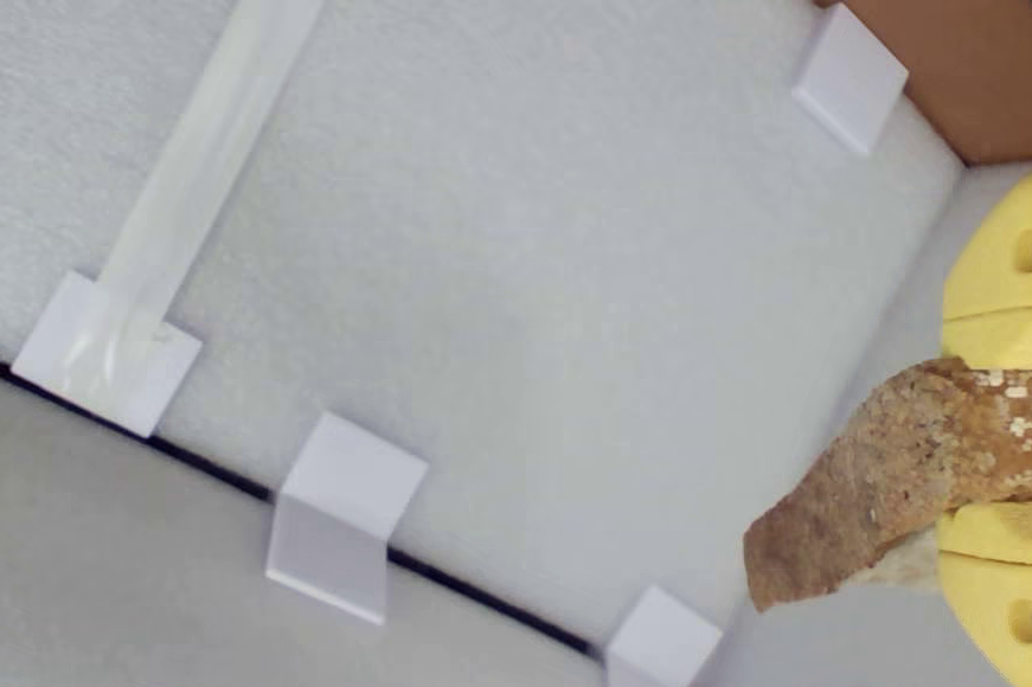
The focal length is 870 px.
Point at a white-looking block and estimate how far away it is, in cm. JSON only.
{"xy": [848, 84], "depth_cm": 54.5}
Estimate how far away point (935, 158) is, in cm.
59.5
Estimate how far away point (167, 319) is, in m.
0.444
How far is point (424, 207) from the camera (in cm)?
47.4
